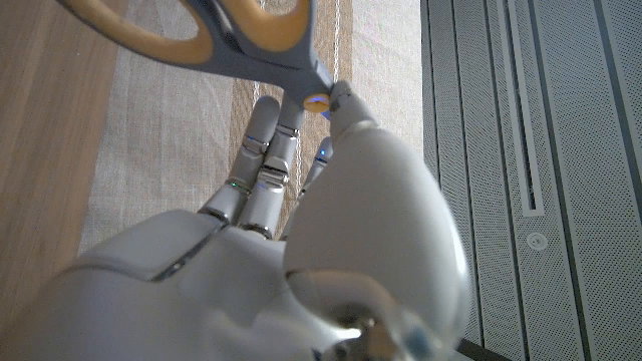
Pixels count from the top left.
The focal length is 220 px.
- Which is nearer to the camera, would you say: point (514,319) or the scissors located at (217,40)?
- Point (514,319) and the scissors located at (217,40) differ in depth, and the closer of them is the scissors located at (217,40).
- Which is nearer to the camera, would you say: point (527,170) or point (466,15)?
- Point (527,170) and point (466,15) differ in depth, and the closer of them is point (527,170).
- Which is nearer to the camera, would you say: point (135,208) or point (519,284)?
- Point (135,208) and point (519,284) differ in depth, and the closer of them is point (135,208).
- Which is nearer to the camera, would you say: point (77,145) or point (475,114)?
- Point (77,145) and point (475,114) differ in depth, and the closer of them is point (77,145).
- What's the length of the vector from the scissors located at (217,40) to point (466,15)?
- Between the scissors located at (217,40) and point (466,15), the distance is 1.919 metres.
